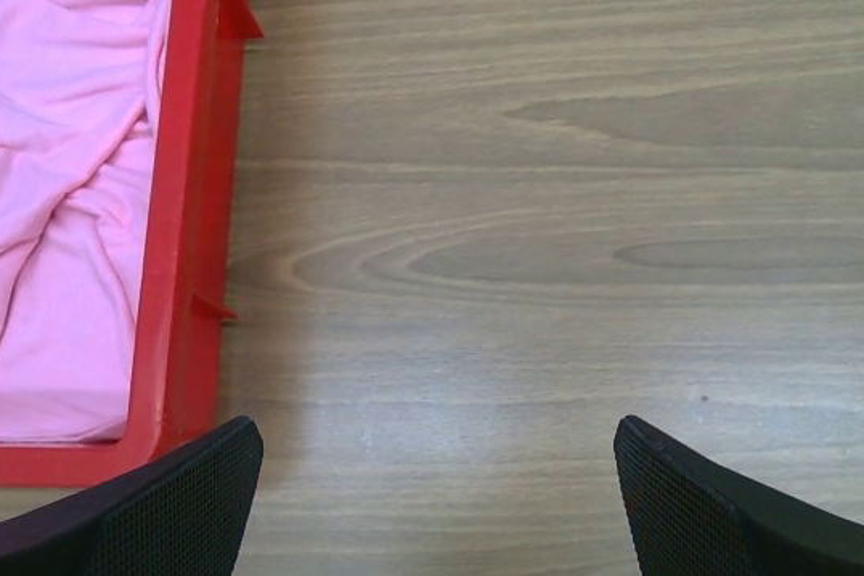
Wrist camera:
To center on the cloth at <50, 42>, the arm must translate left.
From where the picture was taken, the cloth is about 31.8 cm away.
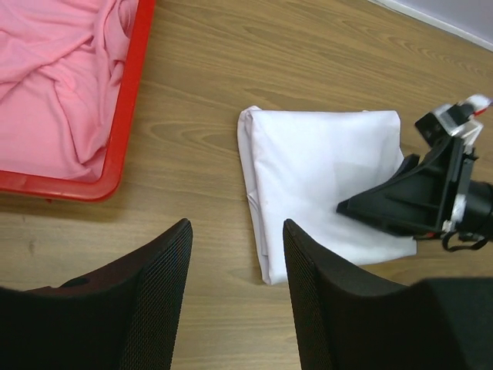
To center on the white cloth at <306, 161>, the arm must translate right.
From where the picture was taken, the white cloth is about 36.0 cm away.
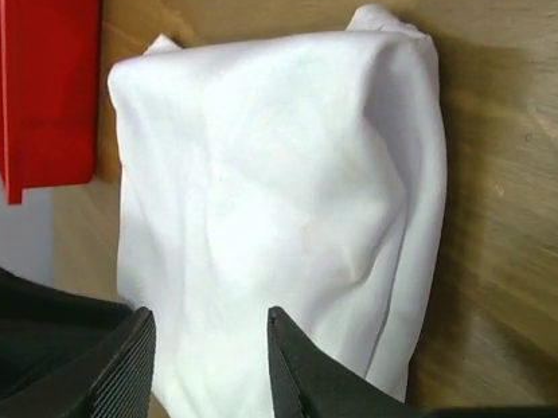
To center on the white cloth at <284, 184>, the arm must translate right.
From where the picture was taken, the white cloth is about 17.6 cm away.
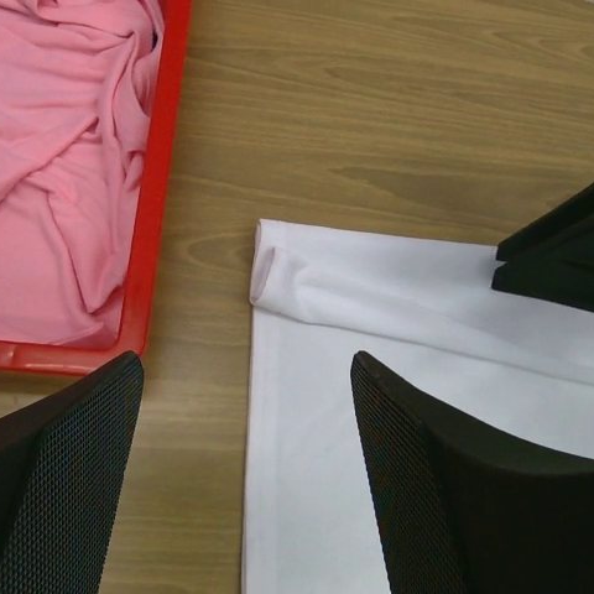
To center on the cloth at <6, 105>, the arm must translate left.
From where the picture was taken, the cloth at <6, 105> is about 32.7 cm away.
